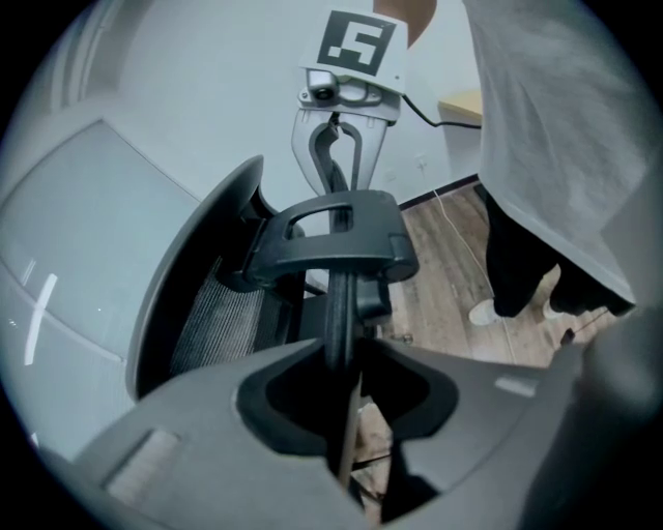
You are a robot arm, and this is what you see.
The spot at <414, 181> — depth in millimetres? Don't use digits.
one thousand one hundred thirty-five millimetres

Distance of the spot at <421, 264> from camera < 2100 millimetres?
yep

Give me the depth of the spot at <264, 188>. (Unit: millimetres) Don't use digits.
one thousand one hundred ten millimetres

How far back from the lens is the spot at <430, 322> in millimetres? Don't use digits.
eight hundred sixty-nine millimetres

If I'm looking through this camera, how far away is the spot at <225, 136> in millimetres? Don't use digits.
seven hundred forty-six millimetres

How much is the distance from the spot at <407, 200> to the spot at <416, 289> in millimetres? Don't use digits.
eight hundred five millimetres

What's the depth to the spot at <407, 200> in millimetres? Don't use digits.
one thousand two hundred eighty-one millimetres

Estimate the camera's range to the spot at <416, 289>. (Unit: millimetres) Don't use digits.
one thousand nineteen millimetres

